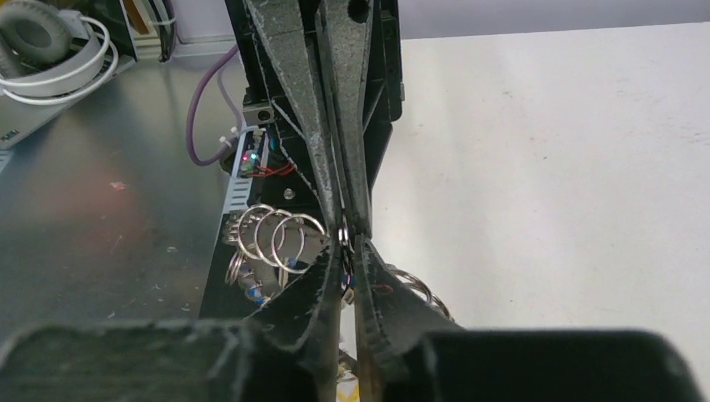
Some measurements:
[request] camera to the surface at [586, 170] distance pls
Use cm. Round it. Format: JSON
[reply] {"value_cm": 53}
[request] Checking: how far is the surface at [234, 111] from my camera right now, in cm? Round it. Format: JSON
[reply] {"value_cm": 64}
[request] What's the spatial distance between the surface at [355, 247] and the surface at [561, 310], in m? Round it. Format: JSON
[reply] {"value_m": 0.36}
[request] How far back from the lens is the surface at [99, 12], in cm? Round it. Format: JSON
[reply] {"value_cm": 71}
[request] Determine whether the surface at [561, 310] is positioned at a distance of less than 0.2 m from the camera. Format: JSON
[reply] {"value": false}
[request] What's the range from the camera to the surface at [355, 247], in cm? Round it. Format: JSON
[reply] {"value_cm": 13}
